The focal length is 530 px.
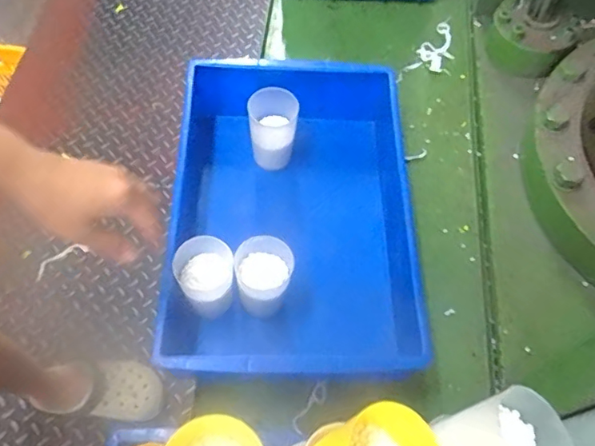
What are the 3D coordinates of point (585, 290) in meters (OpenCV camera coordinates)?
(0.351, 0.082, 0.643)

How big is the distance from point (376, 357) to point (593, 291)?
30.6 cm

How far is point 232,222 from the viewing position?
0.69m

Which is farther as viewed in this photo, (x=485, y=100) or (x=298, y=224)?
(x=485, y=100)

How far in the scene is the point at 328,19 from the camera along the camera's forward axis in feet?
2.84

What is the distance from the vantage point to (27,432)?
95.3 cm

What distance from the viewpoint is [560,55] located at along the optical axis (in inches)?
29.28

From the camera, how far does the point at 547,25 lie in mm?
768

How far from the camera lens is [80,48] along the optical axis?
1.41 meters

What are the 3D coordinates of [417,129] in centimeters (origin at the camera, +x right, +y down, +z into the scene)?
(17.7, -13.8, 77.5)

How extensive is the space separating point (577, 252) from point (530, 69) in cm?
29.2

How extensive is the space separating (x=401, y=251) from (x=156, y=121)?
34.26 inches

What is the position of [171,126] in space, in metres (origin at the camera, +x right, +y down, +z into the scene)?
(-0.309, -0.236, 1.285)

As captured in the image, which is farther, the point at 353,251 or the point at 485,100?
the point at 485,100

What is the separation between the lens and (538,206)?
67.1 cm

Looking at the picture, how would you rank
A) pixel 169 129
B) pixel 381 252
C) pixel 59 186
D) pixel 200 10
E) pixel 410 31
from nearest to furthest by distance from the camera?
pixel 59 186
pixel 381 252
pixel 410 31
pixel 169 129
pixel 200 10

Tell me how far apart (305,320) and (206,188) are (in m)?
0.23

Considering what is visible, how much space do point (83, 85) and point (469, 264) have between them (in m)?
1.11

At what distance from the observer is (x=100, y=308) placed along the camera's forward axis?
1.08 metres

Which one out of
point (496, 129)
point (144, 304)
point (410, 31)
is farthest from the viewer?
point (144, 304)

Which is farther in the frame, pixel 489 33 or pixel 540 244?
pixel 489 33

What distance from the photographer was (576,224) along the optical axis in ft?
2.04

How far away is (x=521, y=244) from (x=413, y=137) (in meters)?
0.22
